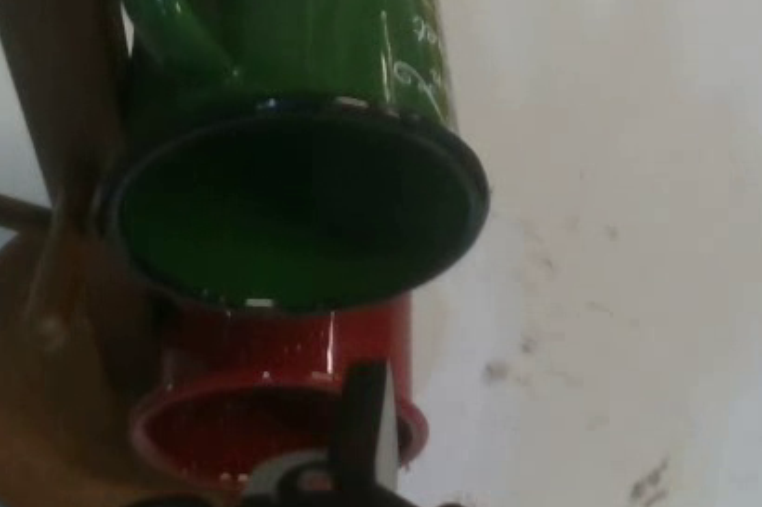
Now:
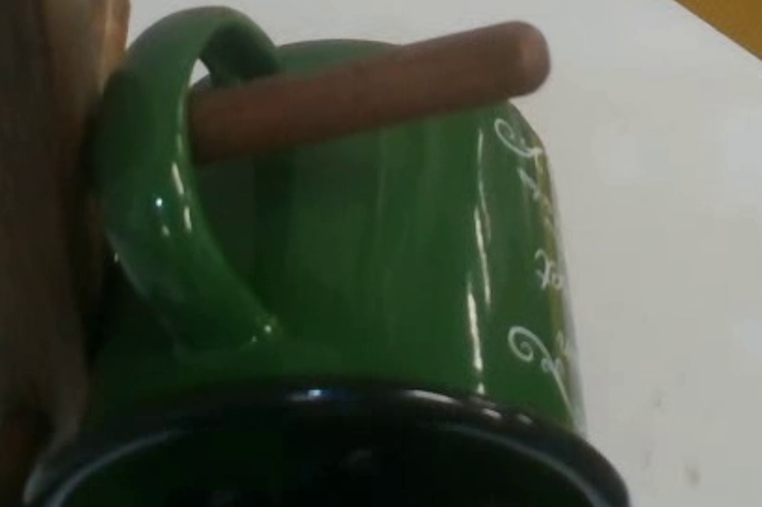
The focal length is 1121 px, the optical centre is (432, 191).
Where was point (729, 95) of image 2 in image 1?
out of view
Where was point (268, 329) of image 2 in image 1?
[235, 73]
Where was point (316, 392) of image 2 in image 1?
[273, 102]
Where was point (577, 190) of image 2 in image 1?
[504, 10]
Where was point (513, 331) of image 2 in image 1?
[397, 64]
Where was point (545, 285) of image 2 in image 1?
[421, 38]
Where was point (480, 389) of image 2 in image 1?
[382, 100]
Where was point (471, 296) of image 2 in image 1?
[366, 43]
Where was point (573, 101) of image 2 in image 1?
out of view
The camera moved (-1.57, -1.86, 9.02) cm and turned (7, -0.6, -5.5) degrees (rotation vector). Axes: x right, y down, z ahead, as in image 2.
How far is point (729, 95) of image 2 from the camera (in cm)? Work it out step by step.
In image 1: out of view, so can't triangulate
Depth by eye ≈ 55.5 cm
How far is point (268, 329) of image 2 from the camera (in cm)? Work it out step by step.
In image 1: (235, 73)
Lens distortion: small
With the camera's turn undone = (235, 73) rotated by (-7, 0.6, 5.5) degrees = (254, 193)
Parallax in y = 193 - 329 = -136 px
Pixels from centre = 193 - 191 = 2 px
Depth = (focal length × move down - pixels from centre × move ahead) / parallax = (1121 × (-1.86) - 2 × 9.02) / (-136) = (-2085.06 - 18.04) / (-136) = -2103.1 / (-136) = 15.5 cm
